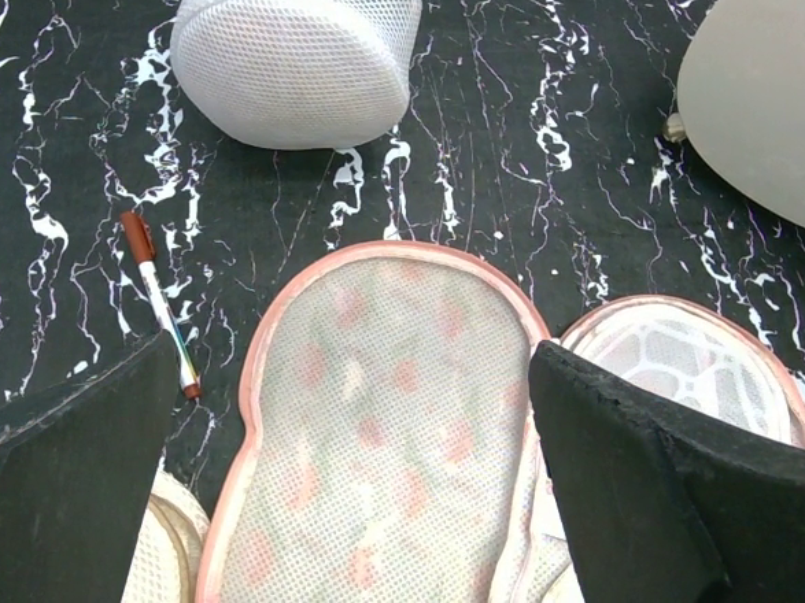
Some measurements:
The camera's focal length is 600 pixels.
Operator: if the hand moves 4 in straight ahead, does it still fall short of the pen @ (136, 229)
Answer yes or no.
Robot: Yes
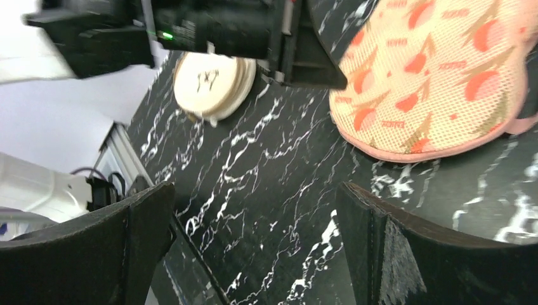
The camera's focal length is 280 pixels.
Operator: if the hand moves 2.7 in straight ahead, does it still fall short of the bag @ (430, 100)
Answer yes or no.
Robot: Yes
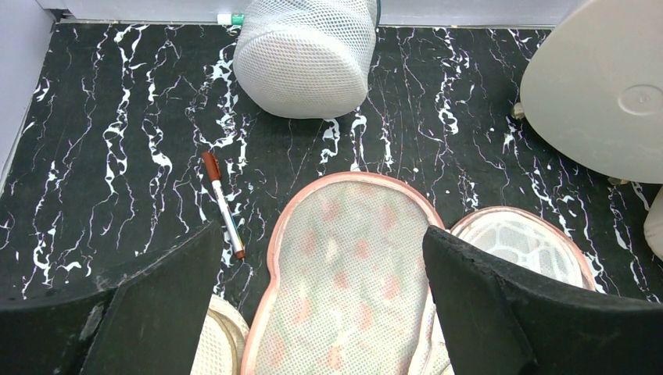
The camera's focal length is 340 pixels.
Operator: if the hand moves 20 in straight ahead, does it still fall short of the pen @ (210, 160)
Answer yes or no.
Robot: No
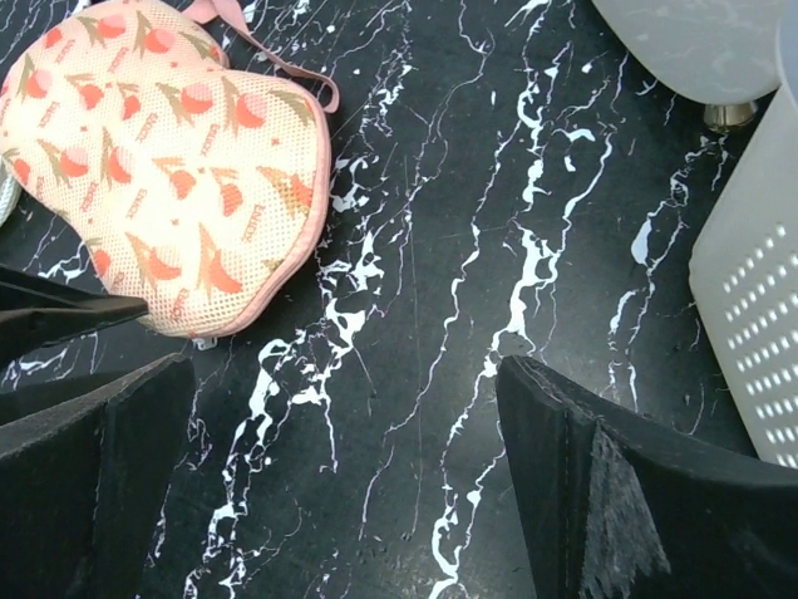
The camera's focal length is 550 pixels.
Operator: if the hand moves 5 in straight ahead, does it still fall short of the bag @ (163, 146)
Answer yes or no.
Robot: Yes
